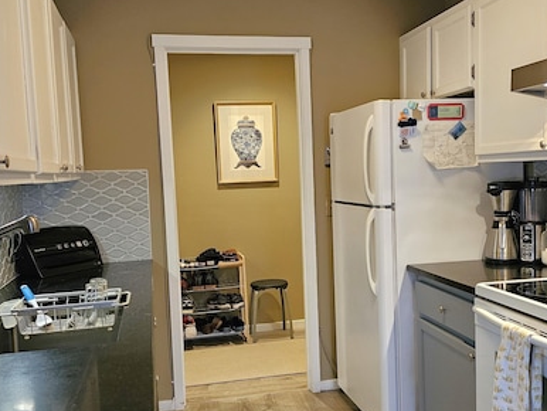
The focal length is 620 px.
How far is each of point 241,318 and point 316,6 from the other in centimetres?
259

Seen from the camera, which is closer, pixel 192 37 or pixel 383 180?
pixel 383 180

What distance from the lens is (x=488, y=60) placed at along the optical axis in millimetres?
2709

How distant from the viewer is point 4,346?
188 centimetres

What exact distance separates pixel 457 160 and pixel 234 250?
270 cm

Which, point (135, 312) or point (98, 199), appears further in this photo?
point (98, 199)

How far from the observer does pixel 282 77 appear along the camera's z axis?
5.27 m

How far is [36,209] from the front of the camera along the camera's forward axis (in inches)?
138

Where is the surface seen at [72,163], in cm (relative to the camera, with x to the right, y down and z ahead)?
(-95, -20, 303)

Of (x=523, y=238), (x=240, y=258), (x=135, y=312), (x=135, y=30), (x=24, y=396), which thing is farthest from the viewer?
(x=240, y=258)

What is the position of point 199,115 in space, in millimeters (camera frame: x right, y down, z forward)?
(-606, -736, 5202)

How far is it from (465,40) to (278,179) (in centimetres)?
258

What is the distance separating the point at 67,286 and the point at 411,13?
2507mm

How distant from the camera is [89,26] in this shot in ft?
11.4

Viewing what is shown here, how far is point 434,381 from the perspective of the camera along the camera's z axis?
2747mm

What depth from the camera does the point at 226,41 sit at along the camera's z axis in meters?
3.56

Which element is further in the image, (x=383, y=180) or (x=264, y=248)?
(x=264, y=248)

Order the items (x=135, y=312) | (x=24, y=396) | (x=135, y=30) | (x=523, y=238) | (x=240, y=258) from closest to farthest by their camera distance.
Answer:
(x=24, y=396) < (x=135, y=312) < (x=523, y=238) < (x=135, y=30) < (x=240, y=258)

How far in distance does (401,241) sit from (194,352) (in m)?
2.45

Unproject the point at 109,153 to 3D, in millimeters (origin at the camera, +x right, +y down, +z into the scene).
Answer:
(-906, -285, 3537)

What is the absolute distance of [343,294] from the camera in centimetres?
352

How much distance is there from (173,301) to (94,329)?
157 centimetres

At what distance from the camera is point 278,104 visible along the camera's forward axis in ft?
17.3
